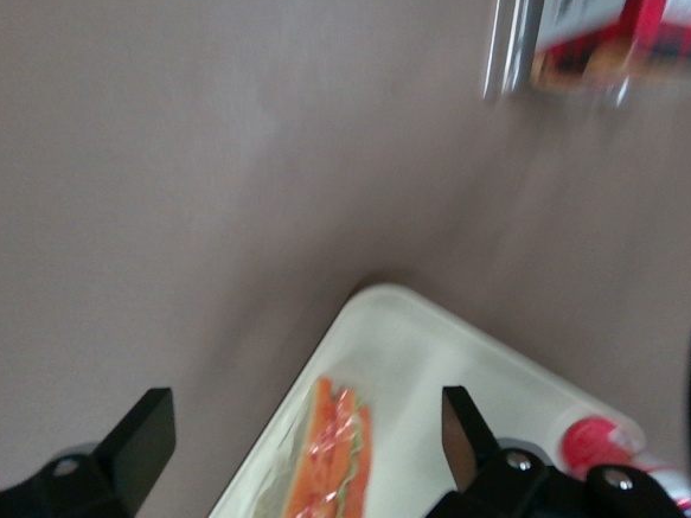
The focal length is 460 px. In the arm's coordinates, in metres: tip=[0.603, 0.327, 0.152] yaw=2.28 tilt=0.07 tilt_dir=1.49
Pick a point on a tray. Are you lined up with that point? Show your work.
Tray: at (442, 359)
Spot straight below the gripper: (315, 272)
Error right in the image: about 0.089 m
Error up in the image: about -0.068 m
Image right, in the arm's axes = (cos(yaw), sin(yaw)) = (cos(2.28), sin(2.28)) = (-0.651, 0.759)
Image up, in the arm's axes = (-sin(yaw), cos(yaw)) = (-0.759, -0.651)
Move = error right * image right + error up * image up = 0.089 * (-0.651, 0.759) + (-0.068) * (-0.759, -0.651) = (-0.006, 0.112) m
Target = tip + move = (0.603, 0.327) + (-0.006, 0.112) = (0.597, 0.439) m
Distance to move = sqrt((-0.006)^2 + 0.112^2) = 0.112 m
Lined up (within 0.02 m)? 0.112 >= 0.02, so no
